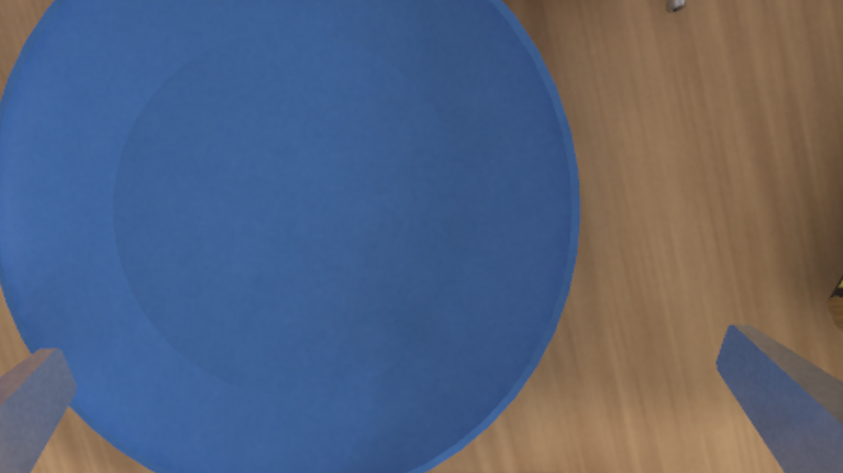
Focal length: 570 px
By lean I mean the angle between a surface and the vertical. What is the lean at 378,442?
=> 64 deg
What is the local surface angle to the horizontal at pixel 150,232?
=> 0 deg
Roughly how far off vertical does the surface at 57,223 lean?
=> 67 deg
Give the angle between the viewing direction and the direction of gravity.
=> 2 deg
